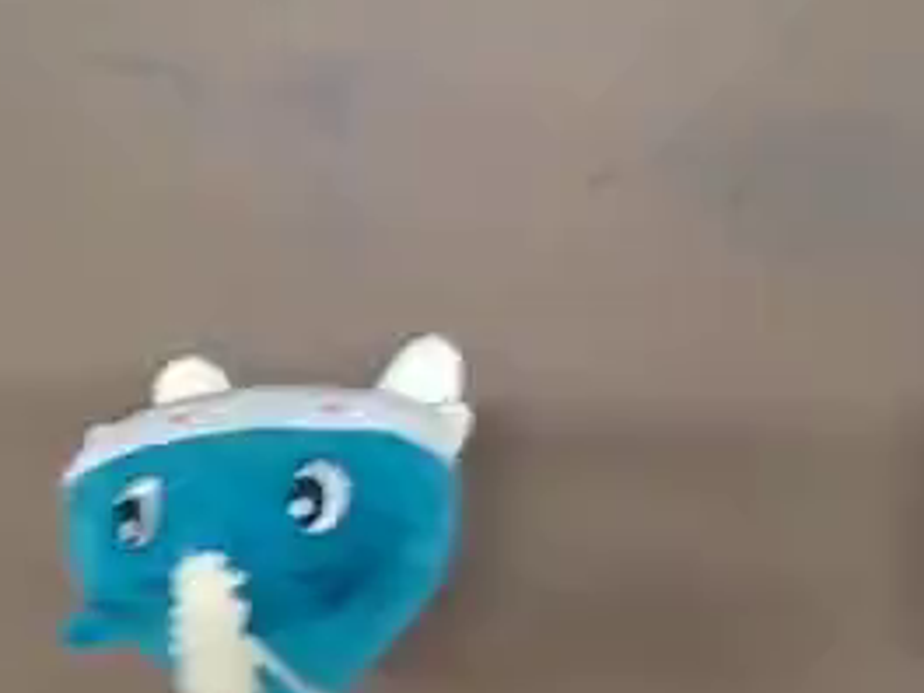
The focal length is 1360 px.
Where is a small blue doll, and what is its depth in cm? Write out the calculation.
Pixel: (260, 530)
Edges: (68, 528), (456, 528)
Span in the image = 456 - 68 = 388 px
Real span ≈ 13.4 cm
Distance = focal length × real span / span in the image = 1360 × 13.4 / 388 = 47.0 cm
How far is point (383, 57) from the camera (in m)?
0.586
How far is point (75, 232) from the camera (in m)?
0.598
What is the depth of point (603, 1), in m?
0.582
